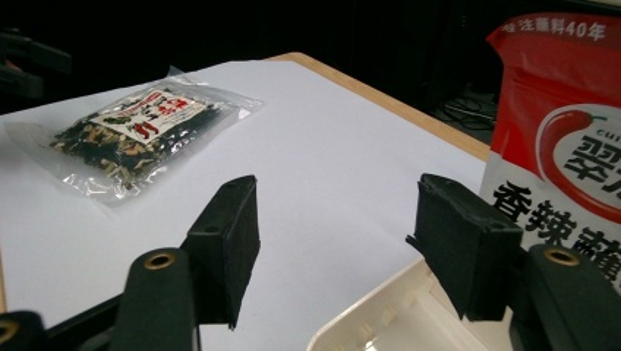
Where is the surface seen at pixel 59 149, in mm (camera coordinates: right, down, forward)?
(-306, -31, 385)

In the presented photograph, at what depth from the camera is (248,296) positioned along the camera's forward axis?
270 millimetres

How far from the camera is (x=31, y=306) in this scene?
25.8 cm

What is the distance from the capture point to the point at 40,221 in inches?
12.72

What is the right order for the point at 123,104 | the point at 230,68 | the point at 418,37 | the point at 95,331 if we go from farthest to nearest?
the point at 418,37 > the point at 230,68 > the point at 123,104 > the point at 95,331

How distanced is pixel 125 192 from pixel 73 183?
0.067 meters

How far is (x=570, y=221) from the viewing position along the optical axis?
0.193m

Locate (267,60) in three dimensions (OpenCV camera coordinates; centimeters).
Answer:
(-9.2, -24.6, 68.1)

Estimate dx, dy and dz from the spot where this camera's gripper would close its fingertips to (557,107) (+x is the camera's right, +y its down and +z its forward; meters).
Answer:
(0.135, -0.046, 0.071)

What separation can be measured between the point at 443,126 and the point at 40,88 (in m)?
0.539

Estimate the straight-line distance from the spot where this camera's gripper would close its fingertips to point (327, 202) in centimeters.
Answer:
24.7

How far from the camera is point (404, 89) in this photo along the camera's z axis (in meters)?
1.701

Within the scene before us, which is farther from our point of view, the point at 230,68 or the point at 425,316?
the point at 230,68

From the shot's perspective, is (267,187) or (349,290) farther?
(267,187)

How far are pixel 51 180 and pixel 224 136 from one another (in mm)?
206

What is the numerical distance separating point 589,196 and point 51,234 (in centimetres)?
43.7

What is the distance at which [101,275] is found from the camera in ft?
0.917

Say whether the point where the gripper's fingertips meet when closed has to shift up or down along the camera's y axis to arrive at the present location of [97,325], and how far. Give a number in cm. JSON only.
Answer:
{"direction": "down", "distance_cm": 2.2}

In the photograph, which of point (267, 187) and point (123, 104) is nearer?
point (267, 187)

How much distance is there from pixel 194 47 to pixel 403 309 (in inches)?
44.44

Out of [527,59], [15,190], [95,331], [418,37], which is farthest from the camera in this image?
[418,37]

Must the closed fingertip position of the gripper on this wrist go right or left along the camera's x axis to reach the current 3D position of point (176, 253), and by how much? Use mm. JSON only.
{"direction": "left", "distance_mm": 37}

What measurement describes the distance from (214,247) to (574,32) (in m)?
0.207

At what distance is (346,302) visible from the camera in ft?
0.885

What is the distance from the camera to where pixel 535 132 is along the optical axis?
0.202 meters

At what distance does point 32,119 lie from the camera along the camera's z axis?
461mm

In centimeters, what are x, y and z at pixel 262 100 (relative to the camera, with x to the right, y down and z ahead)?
(-7.8, -12.5, 52.9)
